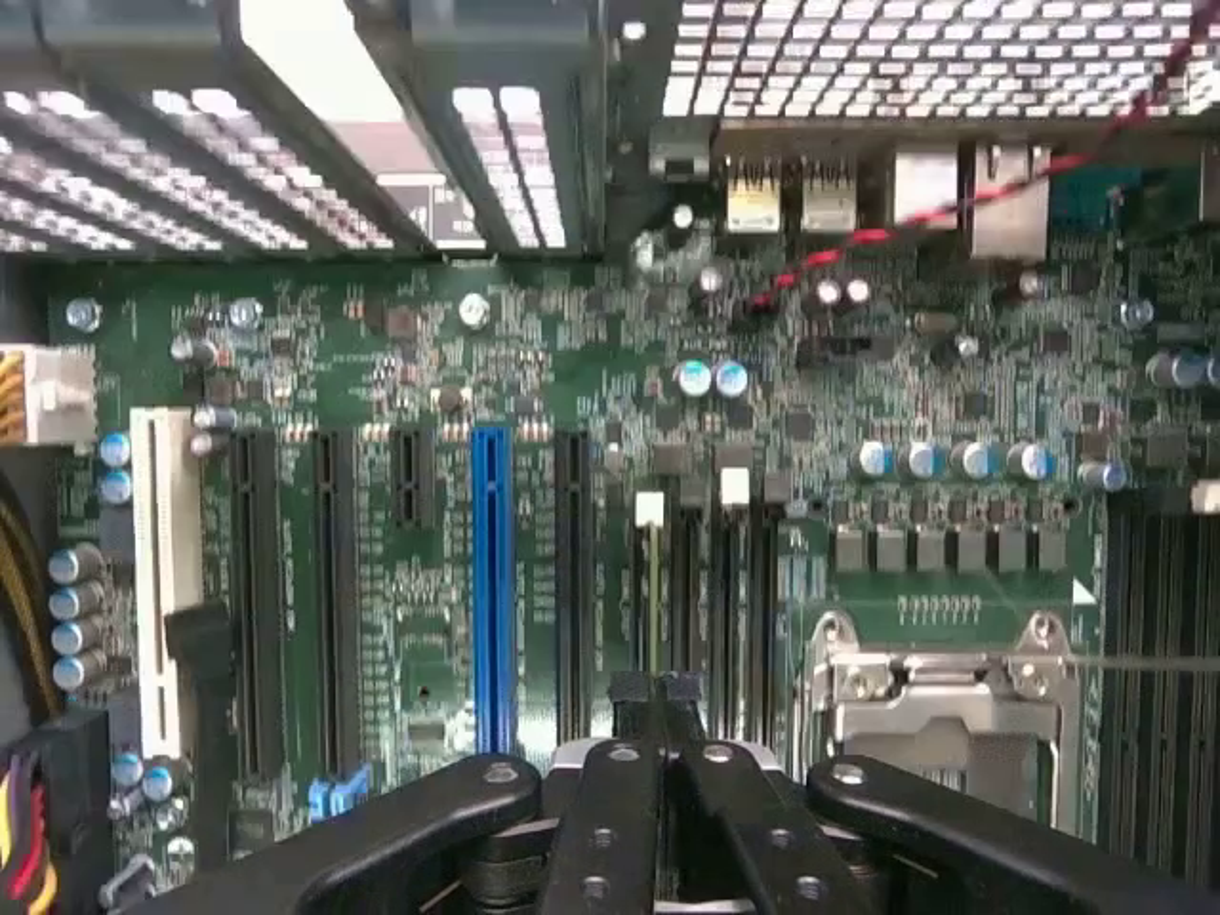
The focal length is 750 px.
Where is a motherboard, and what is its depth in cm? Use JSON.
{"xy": [464, 490], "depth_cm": 19.5}
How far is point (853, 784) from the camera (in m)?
0.10
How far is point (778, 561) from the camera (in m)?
0.20
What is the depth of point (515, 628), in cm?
19.7
